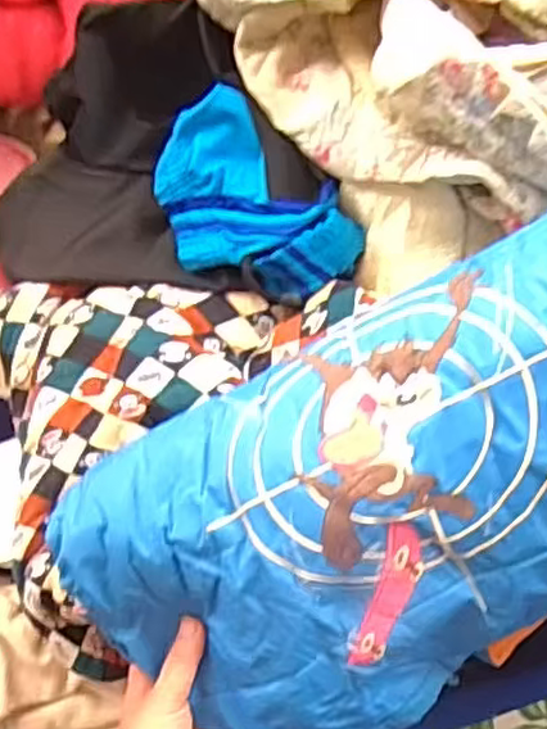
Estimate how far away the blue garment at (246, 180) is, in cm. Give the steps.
Edge pixels: (180, 111), (350, 278)
Physical span ≈ 17.3 cm
Apparent span = √((350 − 180)² + (278 − 111)²) = 238 px
Focal length ≈ 800 px
Depth = focal length × physical span ÷ apparent span = 800 × 17.3 ÷ 238 = 58.2 cm
